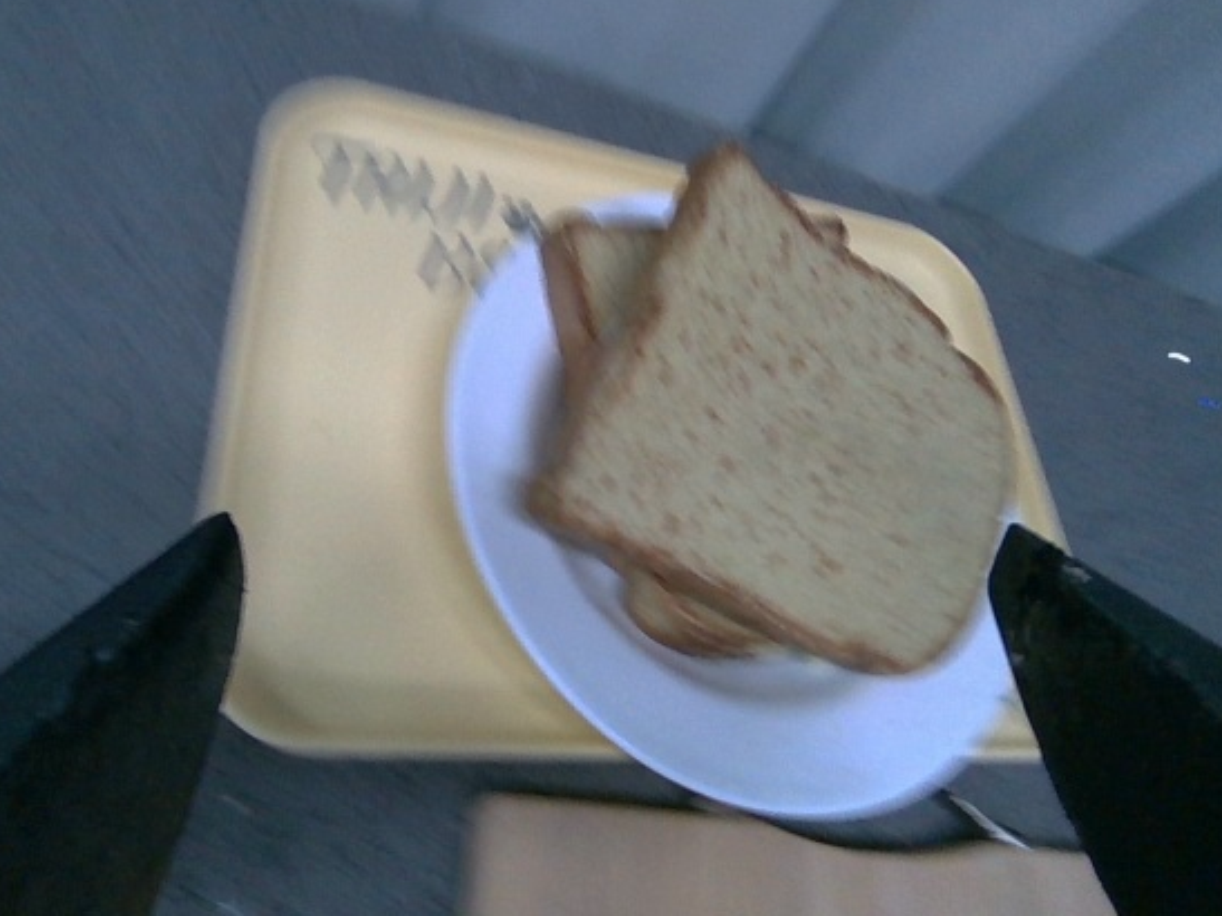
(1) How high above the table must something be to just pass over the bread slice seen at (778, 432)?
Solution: 9.2 cm
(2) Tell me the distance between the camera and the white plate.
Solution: 25.0 cm
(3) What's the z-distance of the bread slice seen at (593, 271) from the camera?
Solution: 26.8 cm
